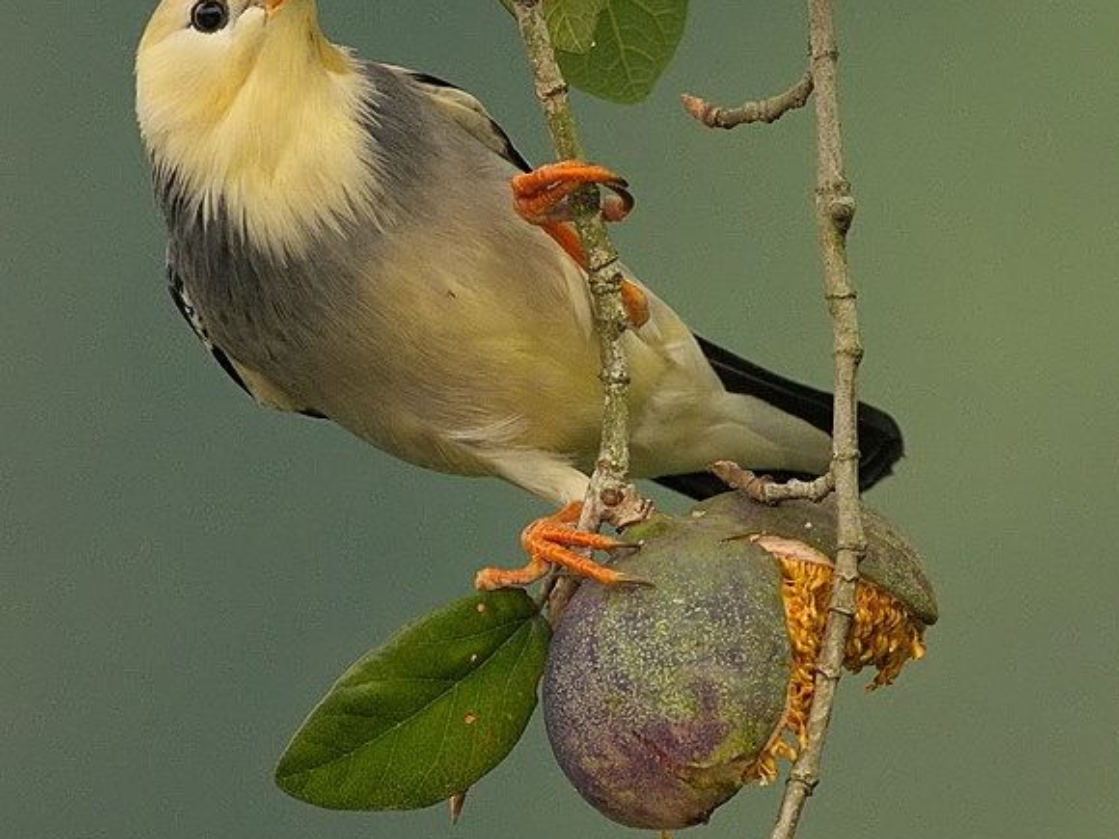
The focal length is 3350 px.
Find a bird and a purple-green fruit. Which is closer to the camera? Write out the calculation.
Bird: pixel (423, 265), depth ≈ 81.2 cm
Purple-green fruit: pixel (712, 654), depth ≈ 67.5 cm
Compare the depths: 67.5 < 81.2
Closer: purple-green fruit
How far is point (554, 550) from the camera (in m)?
0.71
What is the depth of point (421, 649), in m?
0.69
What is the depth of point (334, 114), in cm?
82.2
